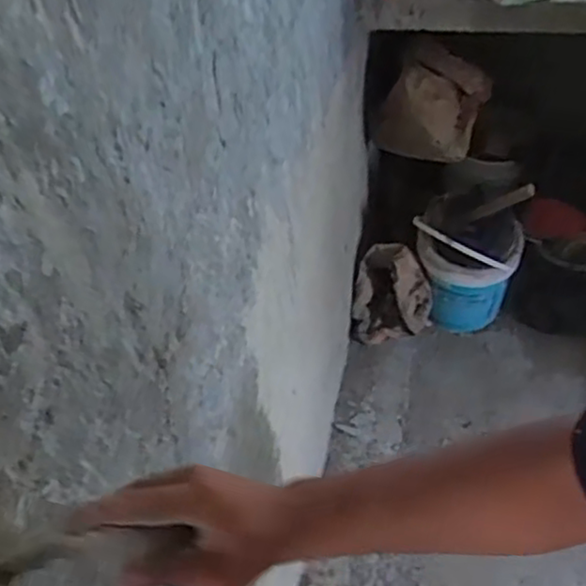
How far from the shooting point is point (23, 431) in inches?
20.01

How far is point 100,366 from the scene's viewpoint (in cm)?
60.7

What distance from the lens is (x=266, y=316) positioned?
1.252 metres

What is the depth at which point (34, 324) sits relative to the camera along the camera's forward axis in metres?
0.518

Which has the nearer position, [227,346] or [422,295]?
[227,346]

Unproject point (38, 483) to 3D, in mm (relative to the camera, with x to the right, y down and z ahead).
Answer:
(-187, 141, 523)

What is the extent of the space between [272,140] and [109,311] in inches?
20.51

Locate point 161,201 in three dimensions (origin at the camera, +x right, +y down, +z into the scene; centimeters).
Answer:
(-12.7, -8.8, 71.3)

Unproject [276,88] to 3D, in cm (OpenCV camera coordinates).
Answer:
(-2.2, -29.6, 106.9)

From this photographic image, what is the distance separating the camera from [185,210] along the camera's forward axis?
0.768 meters

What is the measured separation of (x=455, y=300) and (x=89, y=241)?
137.3cm

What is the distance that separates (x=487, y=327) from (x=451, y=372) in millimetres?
181

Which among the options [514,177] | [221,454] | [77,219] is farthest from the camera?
[514,177]

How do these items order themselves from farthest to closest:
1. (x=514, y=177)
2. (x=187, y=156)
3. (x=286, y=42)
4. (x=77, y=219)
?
(x=514, y=177), (x=286, y=42), (x=187, y=156), (x=77, y=219)

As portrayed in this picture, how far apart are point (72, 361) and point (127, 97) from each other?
0.769 feet

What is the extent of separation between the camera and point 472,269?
1.755m

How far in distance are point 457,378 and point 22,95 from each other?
152.5 centimetres

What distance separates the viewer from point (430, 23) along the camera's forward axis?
155.8 cm

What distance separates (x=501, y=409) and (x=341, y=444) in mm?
434

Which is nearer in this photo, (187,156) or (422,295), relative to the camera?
(187,156)

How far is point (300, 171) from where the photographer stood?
4.204 ft

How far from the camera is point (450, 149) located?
1.775 metres

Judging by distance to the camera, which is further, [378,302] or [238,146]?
[378,302]
